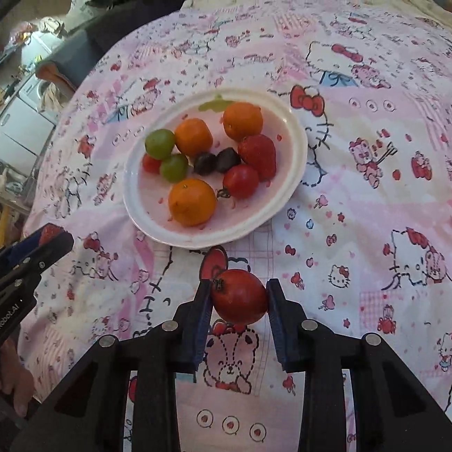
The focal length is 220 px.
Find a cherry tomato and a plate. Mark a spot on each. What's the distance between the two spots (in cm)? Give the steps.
Cherry tomato: pixel (241, 181), depth ≈ 18.5 cm
Plate: pixel (235, 218), depth ≈ 19.0 cm
Gap in the image plane ≈ 3.3 cm
Depth gap = 19.0 − 18.5 = 0.5 cm
Straight-line distance = √(gap in the image plane² + depth gap²) = √(3.3² + 0.5²) = 3.3 cm
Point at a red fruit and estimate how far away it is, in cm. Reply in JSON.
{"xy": [257, 150], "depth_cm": 18.7}
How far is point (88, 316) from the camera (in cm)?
18.6
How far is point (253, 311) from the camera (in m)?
0.103
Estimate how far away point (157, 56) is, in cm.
31.5
